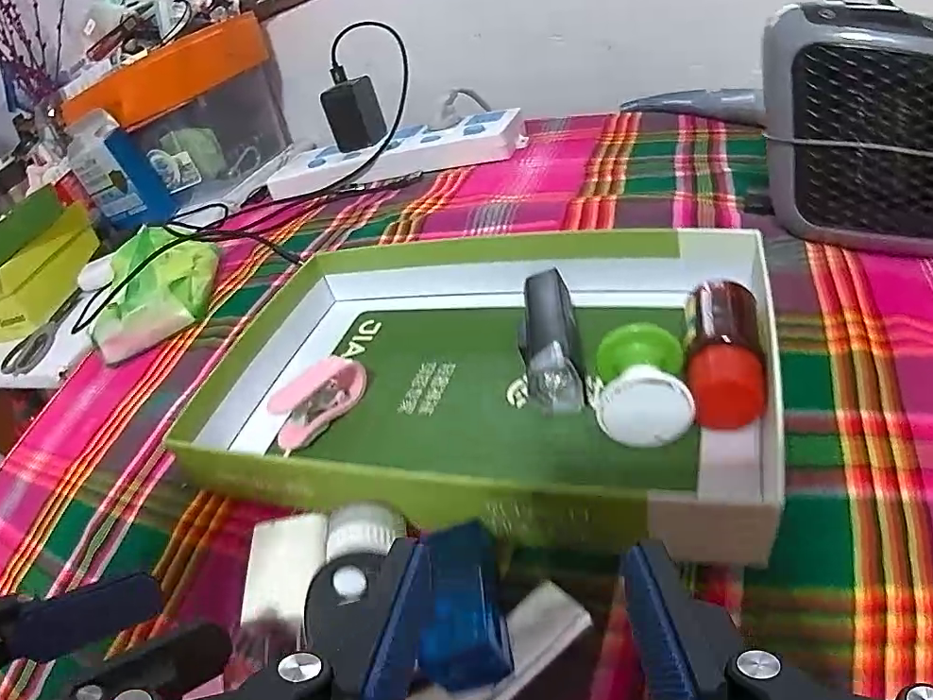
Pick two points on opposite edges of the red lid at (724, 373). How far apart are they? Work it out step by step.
Actual size ≈ 3.0 cm
Endpoints: (718, 343), (735, 428)
Apparent size = √((735 - 718)² + (428 - 343)²) = 87 px
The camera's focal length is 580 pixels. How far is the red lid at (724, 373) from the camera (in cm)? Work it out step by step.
Distance = focal length · actual size / apparent size = 580 · 3.0 / 87 = 20.0 cm
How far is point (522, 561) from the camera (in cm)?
18.5
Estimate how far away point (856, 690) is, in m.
0.129
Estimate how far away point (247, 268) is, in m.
0.412
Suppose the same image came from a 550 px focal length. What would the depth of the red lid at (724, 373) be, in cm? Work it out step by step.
Distance = focal length · actual size / apparent size = 550 · 3.0 / 87 = 19.0 cm
